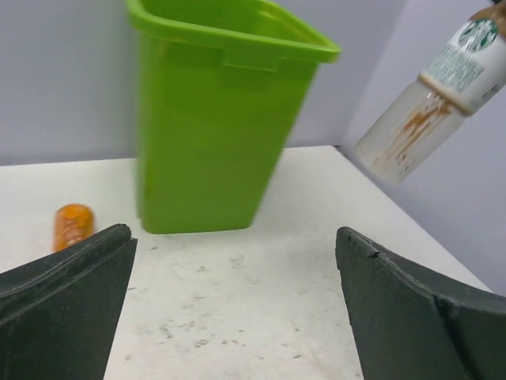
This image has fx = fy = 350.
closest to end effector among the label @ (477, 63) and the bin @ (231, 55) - the label
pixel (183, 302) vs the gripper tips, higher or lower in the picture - lower
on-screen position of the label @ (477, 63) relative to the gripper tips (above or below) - above
